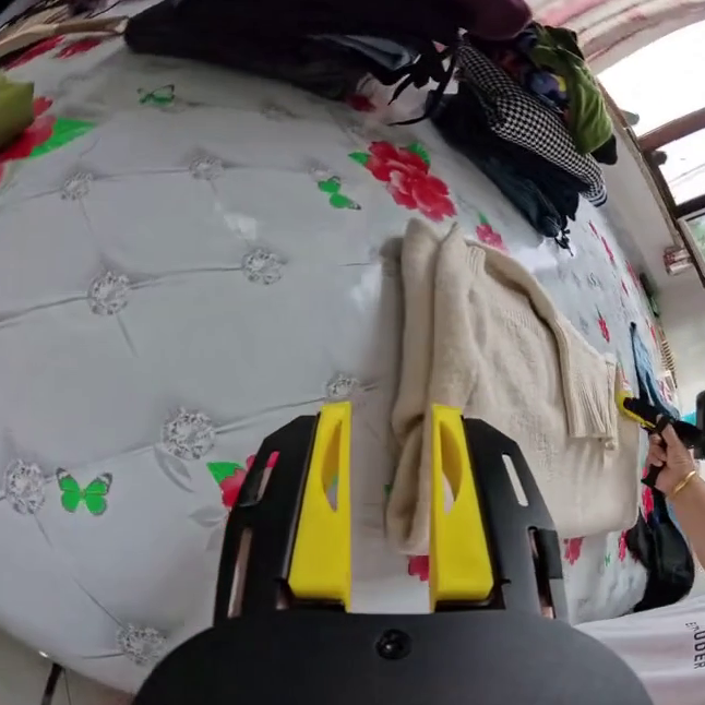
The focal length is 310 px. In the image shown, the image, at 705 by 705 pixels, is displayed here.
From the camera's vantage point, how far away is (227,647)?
0.04 meters

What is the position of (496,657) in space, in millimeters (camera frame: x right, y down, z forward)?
(24, 53, 32)

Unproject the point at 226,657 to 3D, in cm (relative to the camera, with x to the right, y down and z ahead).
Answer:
(-2.7, 5.4, 3.6)

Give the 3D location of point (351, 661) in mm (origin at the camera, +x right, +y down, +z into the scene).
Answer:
(-2, 53, 36)

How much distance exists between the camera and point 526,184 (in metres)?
0.55

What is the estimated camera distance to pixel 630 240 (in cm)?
146.3

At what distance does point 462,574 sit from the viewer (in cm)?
5.5

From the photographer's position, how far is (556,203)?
578 millimetres

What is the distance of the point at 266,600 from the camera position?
52mm

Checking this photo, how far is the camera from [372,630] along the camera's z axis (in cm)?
4.1

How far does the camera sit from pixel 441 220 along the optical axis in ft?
1.31

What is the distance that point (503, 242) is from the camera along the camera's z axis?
47.9cm

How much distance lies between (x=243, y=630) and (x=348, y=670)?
0.02m
